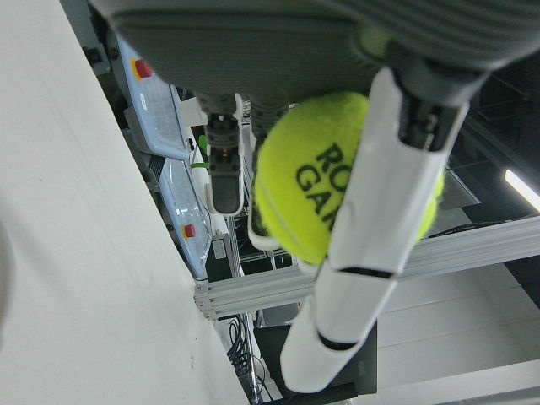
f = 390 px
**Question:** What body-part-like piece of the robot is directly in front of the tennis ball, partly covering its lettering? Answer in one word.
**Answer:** Finger

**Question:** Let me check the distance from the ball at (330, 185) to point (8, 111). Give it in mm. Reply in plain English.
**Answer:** ~332 mm

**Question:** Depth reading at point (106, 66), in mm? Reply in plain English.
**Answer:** Looks like 585 mm.

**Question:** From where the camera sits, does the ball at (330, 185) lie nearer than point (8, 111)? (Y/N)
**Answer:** Y.

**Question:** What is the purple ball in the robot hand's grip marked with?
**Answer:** The ball is yellow-green, with dark lettering.

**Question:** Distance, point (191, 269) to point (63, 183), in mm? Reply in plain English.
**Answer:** Straight line: 542 mm.

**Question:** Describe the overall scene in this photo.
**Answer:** A robot hand with white and dark grey fingers holds a yellow-green tennis ball close to the camera. A plain white surface fills the left side, and behind the hand are a metal beam, cables and light blue panels with red buttons. A bright strip light shines at the right of an indoor space.

